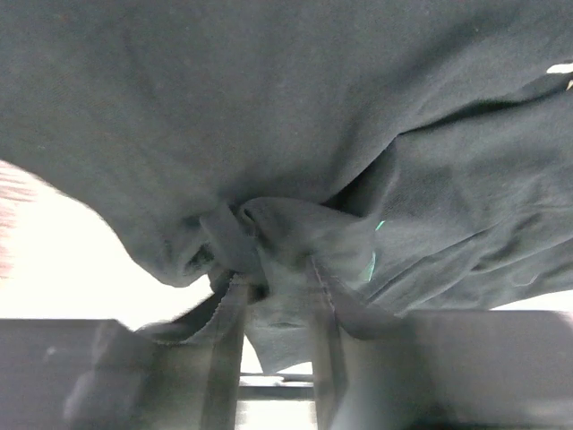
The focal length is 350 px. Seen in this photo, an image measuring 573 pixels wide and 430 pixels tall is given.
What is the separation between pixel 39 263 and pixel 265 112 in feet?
0.46

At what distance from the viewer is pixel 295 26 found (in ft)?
0.36

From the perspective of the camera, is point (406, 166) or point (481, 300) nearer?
point (406, 166)

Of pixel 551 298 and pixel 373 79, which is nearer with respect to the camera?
pixel 373 79

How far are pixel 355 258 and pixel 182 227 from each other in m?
0.08

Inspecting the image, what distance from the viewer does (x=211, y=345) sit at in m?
0.06

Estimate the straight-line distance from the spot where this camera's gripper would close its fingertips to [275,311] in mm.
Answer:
31

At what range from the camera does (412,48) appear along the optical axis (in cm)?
11.8

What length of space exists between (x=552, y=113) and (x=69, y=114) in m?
0.18

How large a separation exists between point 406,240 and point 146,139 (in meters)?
0.12

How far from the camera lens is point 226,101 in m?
0.12

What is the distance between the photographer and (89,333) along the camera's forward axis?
3.3 cm

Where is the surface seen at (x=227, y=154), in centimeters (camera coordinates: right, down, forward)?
(-2.3, -2.4, 13.7)

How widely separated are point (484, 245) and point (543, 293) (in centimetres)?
7.3

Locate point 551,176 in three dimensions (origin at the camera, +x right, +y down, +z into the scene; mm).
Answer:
(116, -18, 153)

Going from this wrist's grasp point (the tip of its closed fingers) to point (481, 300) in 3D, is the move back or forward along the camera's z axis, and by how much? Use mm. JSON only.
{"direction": "forward", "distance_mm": 64}

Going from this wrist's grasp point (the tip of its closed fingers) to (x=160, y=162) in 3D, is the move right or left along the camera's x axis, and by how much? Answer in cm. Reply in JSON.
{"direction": "left", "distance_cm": 4.6}

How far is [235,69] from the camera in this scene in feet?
0.39

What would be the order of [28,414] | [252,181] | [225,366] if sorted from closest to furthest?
[28,414]
[225,366]
[252,181]

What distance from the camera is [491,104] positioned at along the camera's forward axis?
0.14 meters

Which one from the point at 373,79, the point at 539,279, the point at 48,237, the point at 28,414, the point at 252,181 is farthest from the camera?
the point at 539,279

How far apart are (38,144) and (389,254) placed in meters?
0.15

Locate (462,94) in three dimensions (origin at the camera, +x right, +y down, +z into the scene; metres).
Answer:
(0.065, -0.045, 0.129)

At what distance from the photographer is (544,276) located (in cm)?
20.1

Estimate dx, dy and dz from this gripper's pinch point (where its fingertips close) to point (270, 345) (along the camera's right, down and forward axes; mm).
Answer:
(-7, 63, 74)

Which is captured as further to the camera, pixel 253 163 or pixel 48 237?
pixel 48 237

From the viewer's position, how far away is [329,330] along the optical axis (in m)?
0.07
